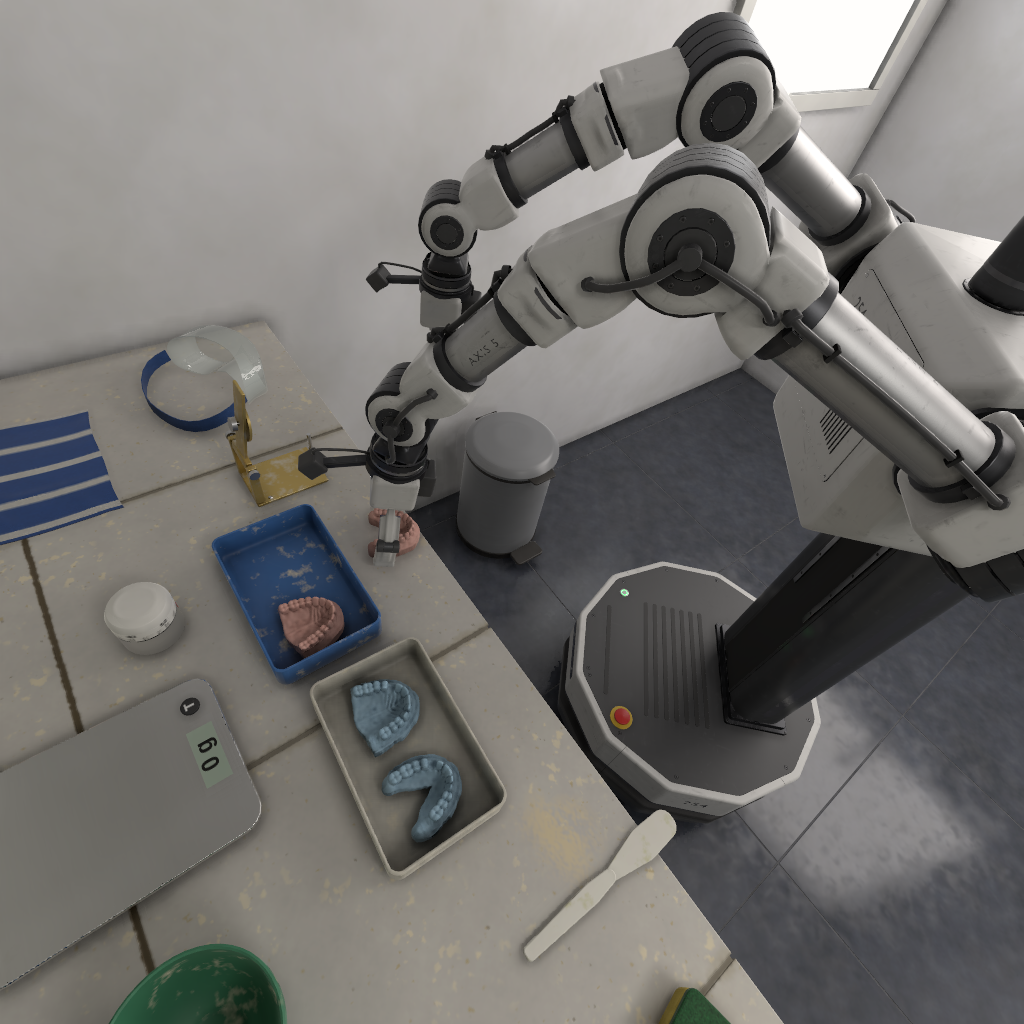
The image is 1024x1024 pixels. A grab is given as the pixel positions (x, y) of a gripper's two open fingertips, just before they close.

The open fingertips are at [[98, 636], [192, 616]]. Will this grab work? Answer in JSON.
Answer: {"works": true}

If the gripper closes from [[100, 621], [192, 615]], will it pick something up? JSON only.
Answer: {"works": true}

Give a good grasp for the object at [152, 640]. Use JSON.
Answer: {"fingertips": [[105, 642], [184, 596]]}

